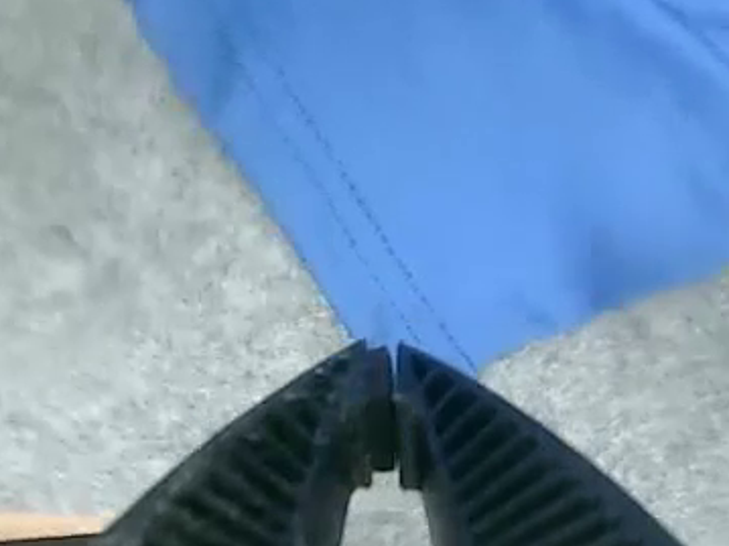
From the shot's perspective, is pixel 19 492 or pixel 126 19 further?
pixel 19 492

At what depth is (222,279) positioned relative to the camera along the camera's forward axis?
200mm

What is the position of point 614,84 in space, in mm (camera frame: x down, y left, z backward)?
(-37, -49, -175)

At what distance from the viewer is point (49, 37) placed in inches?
7.14

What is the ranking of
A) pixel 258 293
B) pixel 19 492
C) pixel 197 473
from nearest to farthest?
1. pixel 197 473
2. pixel 258 293
3. pixel 19 492

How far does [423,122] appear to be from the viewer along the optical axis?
18.2 centimetres

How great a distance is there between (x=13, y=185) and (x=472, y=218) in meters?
0.093

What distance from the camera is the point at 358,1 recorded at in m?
0.174

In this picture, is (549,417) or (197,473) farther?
(549,417)

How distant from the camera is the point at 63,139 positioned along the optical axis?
0.190 metres

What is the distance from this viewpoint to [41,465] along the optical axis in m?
0.224

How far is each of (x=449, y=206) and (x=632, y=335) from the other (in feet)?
0.165

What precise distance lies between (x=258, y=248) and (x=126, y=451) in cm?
6.1

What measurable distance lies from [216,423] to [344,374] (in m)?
0.096

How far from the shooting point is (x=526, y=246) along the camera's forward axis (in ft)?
0.627

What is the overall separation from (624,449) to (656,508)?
2.0 cm

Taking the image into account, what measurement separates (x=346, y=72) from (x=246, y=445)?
9.2cm

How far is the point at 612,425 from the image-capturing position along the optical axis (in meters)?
0.208

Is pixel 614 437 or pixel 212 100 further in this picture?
pixel 614 437

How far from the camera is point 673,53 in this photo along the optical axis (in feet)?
0.564

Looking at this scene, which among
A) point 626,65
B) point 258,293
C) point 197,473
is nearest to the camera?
point 197,473

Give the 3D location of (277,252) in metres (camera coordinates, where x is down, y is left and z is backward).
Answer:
(-0.004, 0.018, -0.197)

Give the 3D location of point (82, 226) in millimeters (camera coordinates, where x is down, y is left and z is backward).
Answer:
(-10, 58, -197)
